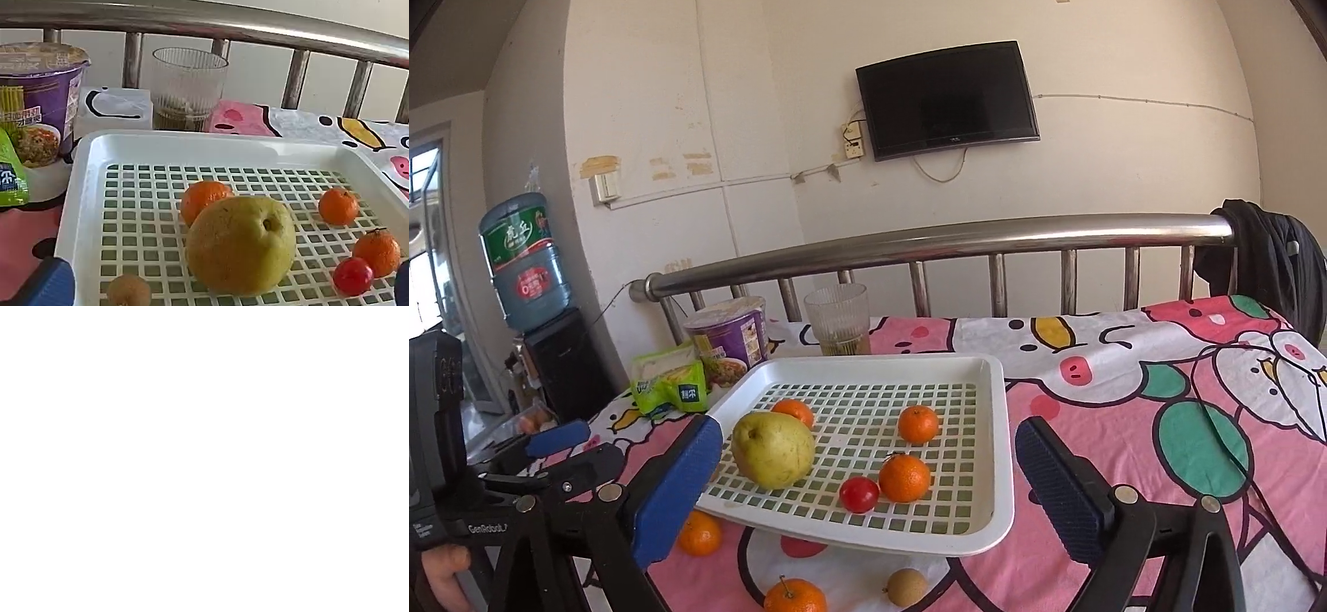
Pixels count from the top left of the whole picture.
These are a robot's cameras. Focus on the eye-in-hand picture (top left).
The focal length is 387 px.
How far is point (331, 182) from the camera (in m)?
0.418
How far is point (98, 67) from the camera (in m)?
1.593
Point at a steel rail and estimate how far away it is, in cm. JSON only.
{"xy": [177, 24], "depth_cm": 57.8}
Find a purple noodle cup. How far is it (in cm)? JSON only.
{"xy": [27, 100], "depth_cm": 31.7}
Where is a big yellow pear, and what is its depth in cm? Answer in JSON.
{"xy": [241, 245], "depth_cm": 22.0}
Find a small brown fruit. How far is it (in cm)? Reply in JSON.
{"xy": [128, 292], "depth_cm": 21.4}
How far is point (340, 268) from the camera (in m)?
0.266
